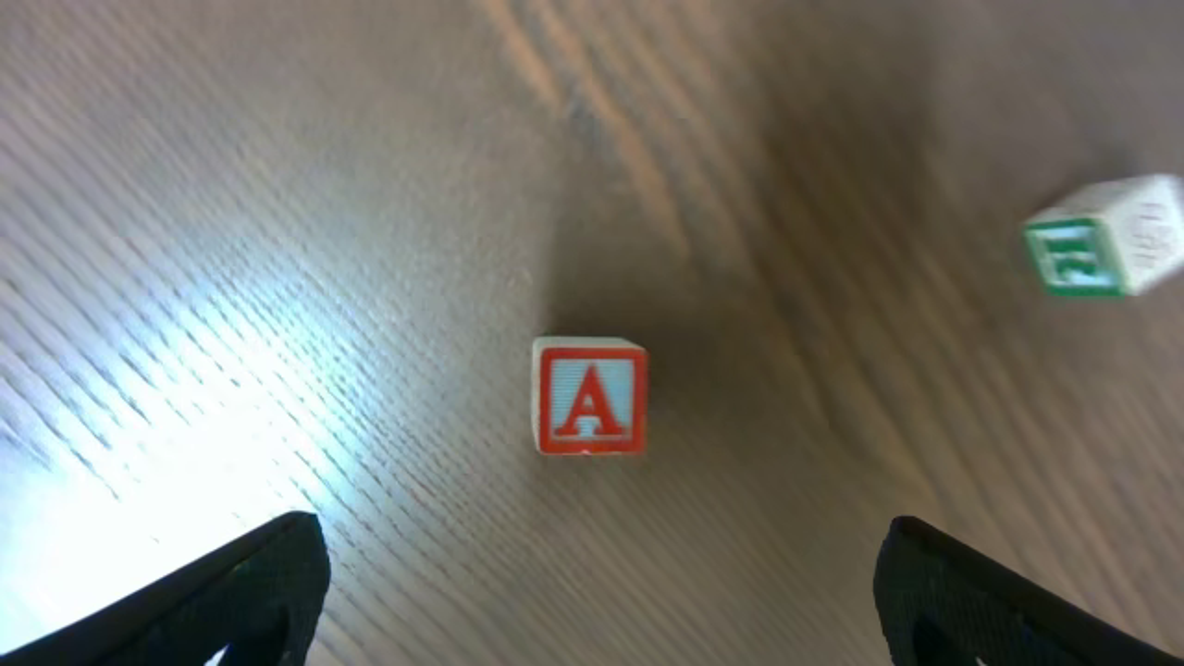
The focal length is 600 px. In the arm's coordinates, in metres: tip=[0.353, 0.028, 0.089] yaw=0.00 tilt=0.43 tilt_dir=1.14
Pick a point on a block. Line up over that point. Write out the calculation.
Block: pixel (589, 378)
Spot straight below the gripper: (544, 438)
Gap right in the image: about 0.012 m
Gap up in the image: about 0.017 m
Image right, in the arm's axes = (cos(yaw), sin(yaw)) = (cos(0.00), sin(0.00)) = (1.000, 0.000)
Image up, in the arm's axes = (-sin(yaw), cos(yaw)) = (0.000, 1.000)
Move = gap right * image right + gap up * image up = 0.012 * (1.000, 0.000) + 0.017 * (0.000, 1.000) = (0.012, 0.017) m
New position = tip + move = (0.353, 0.028) + (0.012, 0.017) = (0.365, 0.045) m
Length of the move = sqrt(0.012^2 + 0.017^2) = 0.021 m
Lined up to begin with (within 0.02 m)? 0.021 >= 0.02, so no
